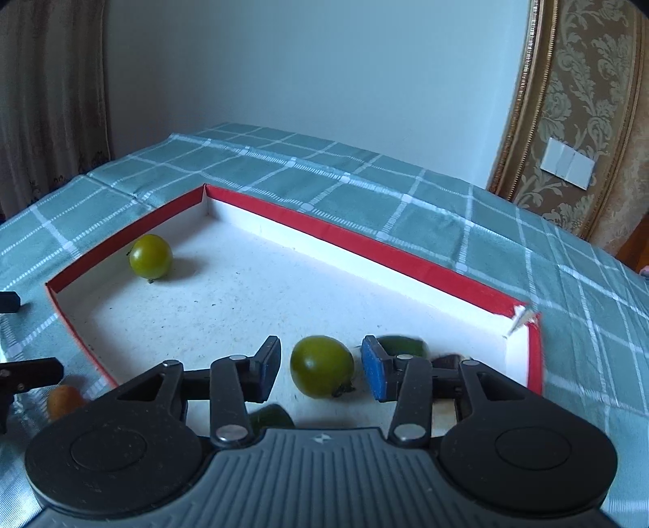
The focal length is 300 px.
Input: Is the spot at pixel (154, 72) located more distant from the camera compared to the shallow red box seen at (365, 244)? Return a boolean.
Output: True
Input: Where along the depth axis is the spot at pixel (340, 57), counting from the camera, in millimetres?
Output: Approx. 615 mm
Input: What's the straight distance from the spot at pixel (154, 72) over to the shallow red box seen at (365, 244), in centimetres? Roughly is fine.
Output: Approx. 93 cm
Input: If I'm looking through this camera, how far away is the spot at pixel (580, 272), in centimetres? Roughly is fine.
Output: Approx. 32 cm
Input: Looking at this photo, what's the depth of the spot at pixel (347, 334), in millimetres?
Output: Approx. 202 mm
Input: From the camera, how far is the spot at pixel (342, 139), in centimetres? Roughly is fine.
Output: Approx. 75 cm
